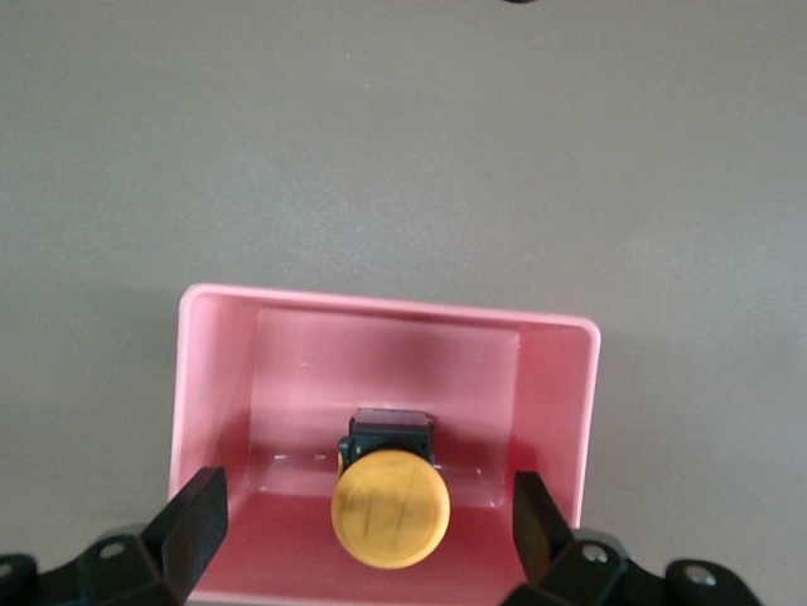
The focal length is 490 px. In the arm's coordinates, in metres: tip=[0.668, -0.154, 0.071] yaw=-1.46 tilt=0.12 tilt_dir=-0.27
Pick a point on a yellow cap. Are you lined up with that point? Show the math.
Yellow cap: pixel (391, 505)
Going straight down, the gripper lands at: (374, 482)
Gap right in the picture ~ 0.006 m
Gap up in the picture ~ -0.005 m
Picture right, in the arm's axes = (cos(yaw), sin(yaw)) = (cos(-1.46), sin(-1.46)) = (0.111, -0.994)
Picture up, in the arm's axes = (-sin(yaw), cos(yaw)) = (0.994, 0.111)
Move = gap right * picture right + gap up * picture up = 0.006 * (0.111, -0.994) + (-0.005) * (0.994, 0.111) = (-0.004, -0.007) m
New position = tip + move = (0.668, -0.154) + (-0.004, -0.007) = (0.664, -0.161) m
Distance to move = sqrt((-0.004)**2 + (-0.007)**2) = 0.008 m
Lined up (within 0.02 m)? 0.008 < 0.02, so yes
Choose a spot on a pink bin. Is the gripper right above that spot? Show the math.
Pink bin: pixel (279, 365)
Going straight down, the gripper lands at: (374, 482)
Gap right in the picture ~ -0.046 m
Gap up in the picture ~ 0.031 m
Picture right, in the arm's axes = (cos(yaw), sin(yaw)) = (cos(-1.46), sin(-1.46)) = (0.111, -0.994)
Picture up, in the arm's axes = (-sin(yaw), cos(yaw)) = (0.994, 0.111)
Move = gap right * picture right + gap up * picture up = -0.046 * (0.111, -0.994) + 0.031 * (0.994, 0.111) = (0.026, 0.049) m
New position = tip + move = (0.668, -0.154) + (0.026, 0.049) = (0.694, -0.105) m
Distance to move = sqrt(0.026**2 + 0.049**2) = 0.055 m
Lined up (within 0.02 m)? 0.055 >= 0.02, so no
